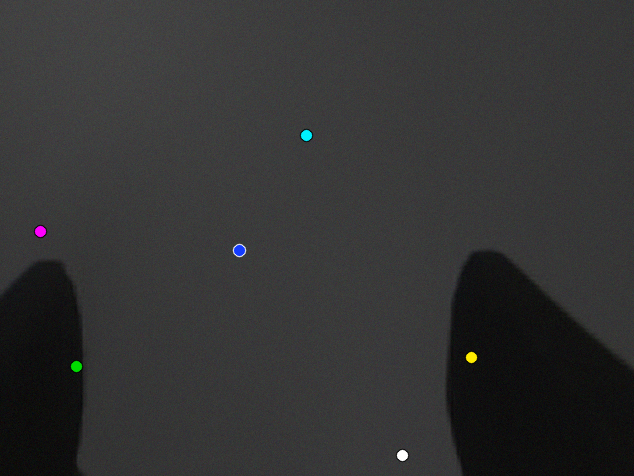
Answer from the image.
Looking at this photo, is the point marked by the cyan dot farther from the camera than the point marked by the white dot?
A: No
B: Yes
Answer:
B
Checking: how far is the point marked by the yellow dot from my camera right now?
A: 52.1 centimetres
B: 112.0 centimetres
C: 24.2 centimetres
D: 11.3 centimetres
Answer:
D
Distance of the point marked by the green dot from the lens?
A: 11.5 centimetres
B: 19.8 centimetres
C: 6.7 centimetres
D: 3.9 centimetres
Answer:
A
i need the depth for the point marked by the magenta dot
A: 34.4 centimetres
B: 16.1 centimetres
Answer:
A
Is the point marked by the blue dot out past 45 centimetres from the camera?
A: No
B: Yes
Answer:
A
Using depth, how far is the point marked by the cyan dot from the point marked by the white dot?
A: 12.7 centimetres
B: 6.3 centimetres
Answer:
A
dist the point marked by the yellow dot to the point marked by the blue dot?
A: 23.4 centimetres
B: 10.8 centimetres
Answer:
A
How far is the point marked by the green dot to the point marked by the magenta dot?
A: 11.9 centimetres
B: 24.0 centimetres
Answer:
B
